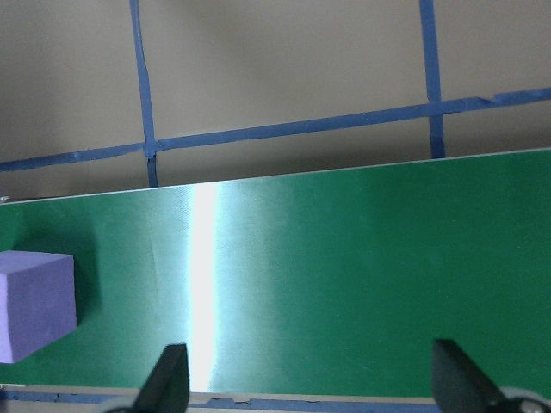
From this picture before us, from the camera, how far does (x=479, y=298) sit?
0.800 ft

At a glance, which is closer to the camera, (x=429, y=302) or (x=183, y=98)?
(x=429, y=302)

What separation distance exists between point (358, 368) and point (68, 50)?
37.1 centimetres

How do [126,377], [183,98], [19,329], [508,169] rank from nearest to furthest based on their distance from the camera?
1. [508,169]
2. [19,329]
3. [126,377]
4. [183,98]

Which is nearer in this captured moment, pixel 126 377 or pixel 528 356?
pixel 528 356

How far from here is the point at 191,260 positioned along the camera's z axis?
0.932 feet

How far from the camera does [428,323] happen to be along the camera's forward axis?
9.89 inches

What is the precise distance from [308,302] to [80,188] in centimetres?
25.1

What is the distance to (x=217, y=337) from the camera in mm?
284

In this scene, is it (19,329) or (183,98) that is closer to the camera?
(19,329)

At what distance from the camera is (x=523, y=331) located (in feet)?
0.784

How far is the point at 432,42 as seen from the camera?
0.302 m

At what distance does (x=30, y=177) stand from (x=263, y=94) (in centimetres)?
24.8

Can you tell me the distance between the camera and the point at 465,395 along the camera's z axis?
0.118 m

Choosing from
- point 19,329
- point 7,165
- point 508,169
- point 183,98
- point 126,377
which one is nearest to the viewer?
point 508,169

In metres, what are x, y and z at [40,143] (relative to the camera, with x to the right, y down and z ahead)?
(-0.231, -0.061, 0.385)

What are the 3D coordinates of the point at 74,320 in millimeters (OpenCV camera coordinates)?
(-158, 89, 308)

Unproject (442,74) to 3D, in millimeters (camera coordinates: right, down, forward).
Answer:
(124, -100, 302)

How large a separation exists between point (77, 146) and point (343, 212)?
0.879 feet

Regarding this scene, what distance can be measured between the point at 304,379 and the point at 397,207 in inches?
5.17

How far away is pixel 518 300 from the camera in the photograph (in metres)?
0.239

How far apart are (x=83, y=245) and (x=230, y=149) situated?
13.9 cm

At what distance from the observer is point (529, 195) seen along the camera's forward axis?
23.3 centimetres
